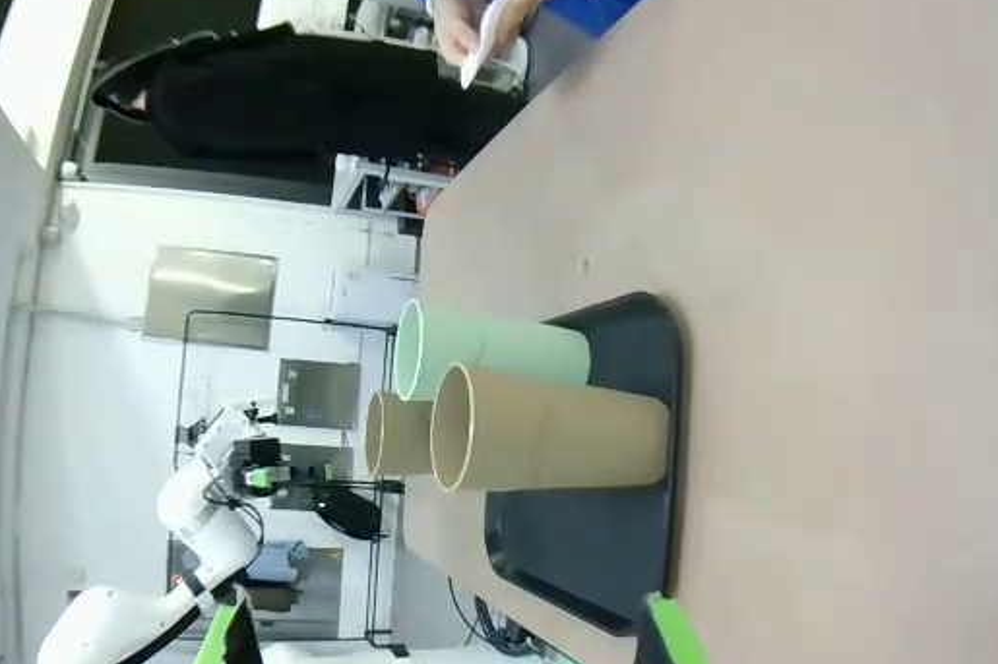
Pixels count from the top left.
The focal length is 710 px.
Q1. how wide would u say the tan cup @ (504, 432) is
Give it in metres.
A1. 0.068 meters

Q2. What does the tan cup @ (504, 432) measure lengthwise? Give it in metres.
A2. 0.168 meters

